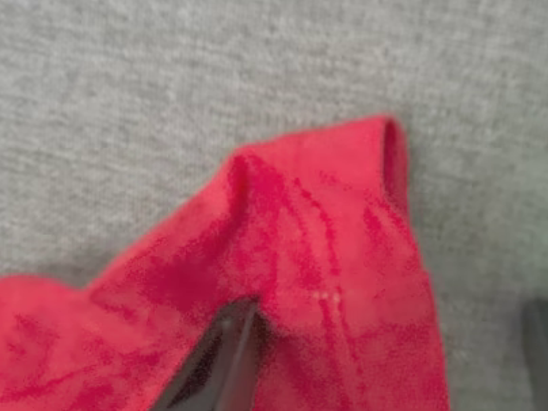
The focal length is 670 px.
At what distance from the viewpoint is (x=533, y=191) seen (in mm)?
82

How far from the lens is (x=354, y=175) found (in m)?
0.086

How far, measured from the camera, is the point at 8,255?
106 mm

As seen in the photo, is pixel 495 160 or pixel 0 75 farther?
pixel 0 75

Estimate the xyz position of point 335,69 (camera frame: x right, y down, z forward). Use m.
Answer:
(0.008, -0.018, 0.089)

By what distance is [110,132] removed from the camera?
0.100 metres

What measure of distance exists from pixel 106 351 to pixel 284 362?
2.7 cm

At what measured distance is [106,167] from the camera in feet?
0.329

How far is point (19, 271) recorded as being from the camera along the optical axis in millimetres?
106

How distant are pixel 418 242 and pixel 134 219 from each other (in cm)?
4.1

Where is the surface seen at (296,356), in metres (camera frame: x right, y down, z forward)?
(0.003, 0.022, 0.095)

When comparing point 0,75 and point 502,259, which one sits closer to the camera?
point 502,259

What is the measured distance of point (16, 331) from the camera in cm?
10.5

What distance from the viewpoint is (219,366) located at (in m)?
0.087

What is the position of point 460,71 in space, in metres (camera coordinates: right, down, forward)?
(0.024, -0.017, 0.084)

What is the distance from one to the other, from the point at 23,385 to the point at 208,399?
40 mm

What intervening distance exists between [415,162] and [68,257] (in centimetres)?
5.3

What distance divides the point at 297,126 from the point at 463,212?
0.082 ft

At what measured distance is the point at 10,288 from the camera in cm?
10.5
